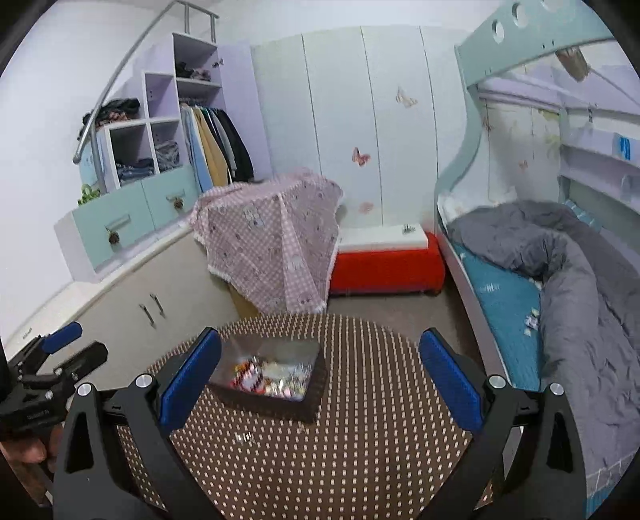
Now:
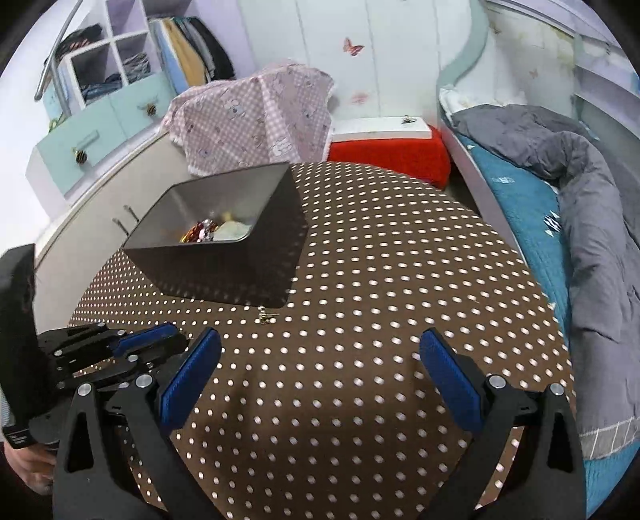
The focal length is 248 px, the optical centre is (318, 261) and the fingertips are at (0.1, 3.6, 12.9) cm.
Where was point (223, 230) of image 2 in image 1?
[270, 370]
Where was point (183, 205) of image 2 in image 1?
[237, 347]
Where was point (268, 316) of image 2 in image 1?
[303, 431]
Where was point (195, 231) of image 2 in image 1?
[246, 364]
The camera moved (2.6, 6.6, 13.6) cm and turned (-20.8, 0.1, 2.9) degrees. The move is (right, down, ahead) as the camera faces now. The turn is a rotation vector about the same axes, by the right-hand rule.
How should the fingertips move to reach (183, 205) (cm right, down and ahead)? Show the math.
Match in image 1: (237, 347)
Lens distortion: too large to triangulate
Depth ≈ 23.5 cm
Right of the camera ≈ -14.7 cm
Down from the camera ≈ -6.1 cm
From the fingertips = (right, down, depth) − fingertips = (-14.7, -6.1, 23.5) − (0.1, 3.6, 12.9) = (-14.8, -9.7, 10.6) cm
Would the fingertips close on that exact spot? no
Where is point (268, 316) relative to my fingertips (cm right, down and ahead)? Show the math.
Match in image 1: (303, 431)
Lens distortion: noticeable, but triangulation still works here
With the camera's turn undone = (303, 431) rotated by (20.8, -0.1, -2.9) degrees = (310, 322)
Shift in x = 310 − 268 = 42 px
Pixels from centre = 310 − 318 = -8 px
Depth = (focal length × move right − pixels from centre × move ahead) / shift = (248 × 2.6 − (-8) × 13.6) / 42 = (644.8 − (-108.8)) / 42 = 753.6 / 42 = 17.9 cm
Right of the camera ≈ -3.8 cm
Down from the camera ≈ 4.2 cm
From the fingertips = (right, down, depth) − fingertips = (-3.8, 4.2, 17.9) − (0.1, 3.6, 12.9) = (-3.9, 0.6, 5.0) cm
Would the fingertips close on that exact spot? no
